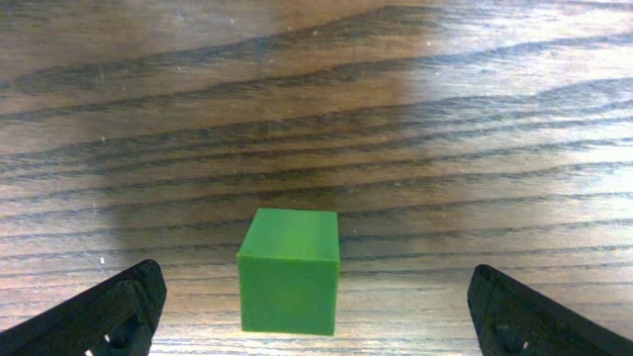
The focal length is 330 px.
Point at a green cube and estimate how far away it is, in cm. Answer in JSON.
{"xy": [289, 283], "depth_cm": 8.1}
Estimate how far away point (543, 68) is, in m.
0.09
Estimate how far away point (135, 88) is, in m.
0.09
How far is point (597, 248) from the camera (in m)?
0.11
